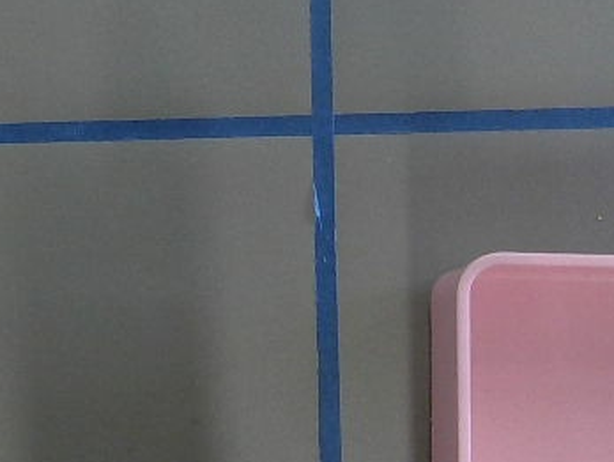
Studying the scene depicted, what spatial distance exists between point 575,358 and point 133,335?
0.674 feet

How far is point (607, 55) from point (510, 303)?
0.127 meters

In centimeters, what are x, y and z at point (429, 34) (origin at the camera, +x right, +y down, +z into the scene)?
(5.9, -9.5, 39.7)

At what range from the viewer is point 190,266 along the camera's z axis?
392 mm

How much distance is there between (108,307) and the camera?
39.1cm

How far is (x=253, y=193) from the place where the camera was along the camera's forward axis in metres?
0.394

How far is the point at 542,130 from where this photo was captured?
1.306 feet

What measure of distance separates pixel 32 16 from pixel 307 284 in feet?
0.621

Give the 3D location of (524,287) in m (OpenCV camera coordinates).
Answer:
(0.100, 0.026, 0.393)

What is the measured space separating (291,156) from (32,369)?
0.161m

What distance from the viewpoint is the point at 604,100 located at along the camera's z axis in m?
0.399

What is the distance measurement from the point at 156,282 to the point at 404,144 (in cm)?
13.6

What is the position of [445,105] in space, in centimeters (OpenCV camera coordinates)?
(6.6, -6.0, 39.7)

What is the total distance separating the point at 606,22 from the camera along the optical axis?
1.311 ft

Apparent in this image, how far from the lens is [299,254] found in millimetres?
394

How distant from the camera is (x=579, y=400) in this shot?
15.44 inches

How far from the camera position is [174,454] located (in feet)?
1.283

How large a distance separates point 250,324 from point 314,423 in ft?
0.179
